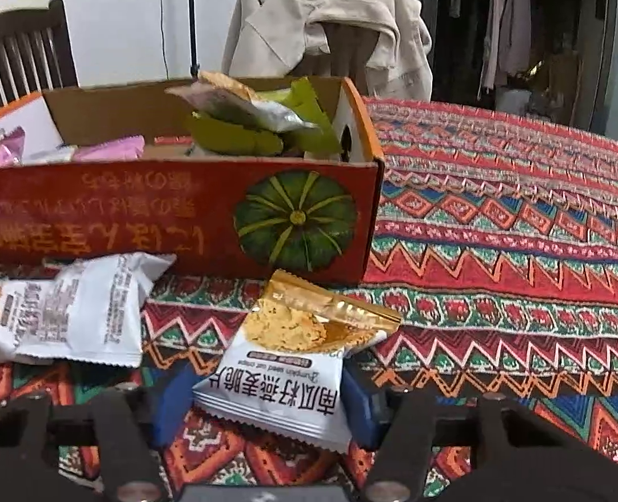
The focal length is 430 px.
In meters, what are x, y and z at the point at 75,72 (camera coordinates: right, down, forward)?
(-0.668, -0.536, 1.032)

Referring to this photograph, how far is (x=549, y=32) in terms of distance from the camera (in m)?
2.869

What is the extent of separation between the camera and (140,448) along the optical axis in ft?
0.210

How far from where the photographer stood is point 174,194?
19.6cm

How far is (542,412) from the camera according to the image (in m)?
0.159

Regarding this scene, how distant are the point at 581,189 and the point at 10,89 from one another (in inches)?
44.48

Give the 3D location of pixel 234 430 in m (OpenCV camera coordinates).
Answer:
(-0.026, 0.066, 0.144)

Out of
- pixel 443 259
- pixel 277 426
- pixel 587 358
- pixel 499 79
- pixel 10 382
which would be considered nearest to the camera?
pixel 277 426

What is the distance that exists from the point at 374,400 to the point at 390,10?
1.134 metres

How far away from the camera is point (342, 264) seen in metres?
0.219

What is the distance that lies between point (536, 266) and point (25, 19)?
1.185 metres

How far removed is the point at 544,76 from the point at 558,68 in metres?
0.168

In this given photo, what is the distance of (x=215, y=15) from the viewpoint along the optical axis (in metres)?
1.590

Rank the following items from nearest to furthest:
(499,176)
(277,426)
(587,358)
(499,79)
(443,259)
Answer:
(277,426) < (587,358) < (443,259) < (499,176) < (499,79)

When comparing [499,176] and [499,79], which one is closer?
[499,176]

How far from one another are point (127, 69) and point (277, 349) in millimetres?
1570

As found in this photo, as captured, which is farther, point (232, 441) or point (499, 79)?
point (499, 79)

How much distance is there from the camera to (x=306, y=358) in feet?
0.451

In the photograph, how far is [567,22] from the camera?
2831mm

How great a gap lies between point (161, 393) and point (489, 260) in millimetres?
226

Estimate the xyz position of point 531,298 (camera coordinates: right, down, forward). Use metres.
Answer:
(0.133, 0.026, 0.226)

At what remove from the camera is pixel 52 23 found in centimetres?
90.6

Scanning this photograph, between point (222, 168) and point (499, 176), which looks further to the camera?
point (499, 176)
